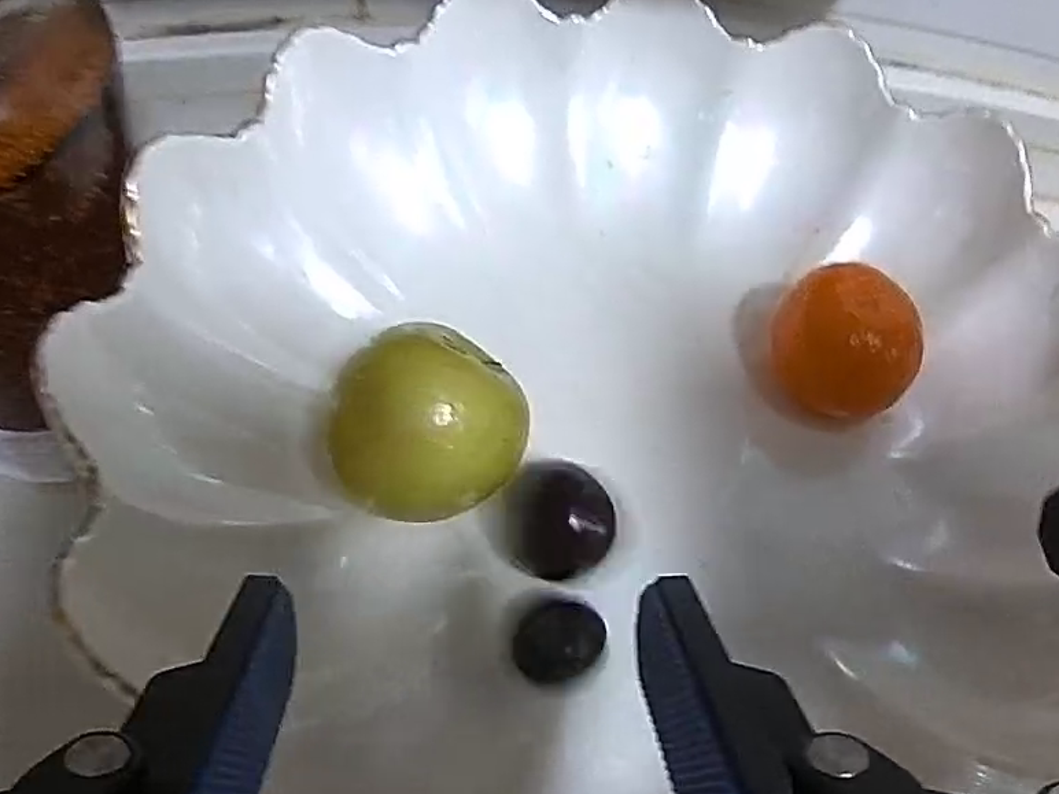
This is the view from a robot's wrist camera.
Someone behind the camera has a finger on the green fruit seen at (424, 417). Should I tell them to slide it left or right to reach the orange fruit seen at (844, 324)?
right

If this photo were flipped horizontally, which side of the orange fruit seen at (844, 324) would the dark grape seen at (561, 634) appear on, right or left?
right

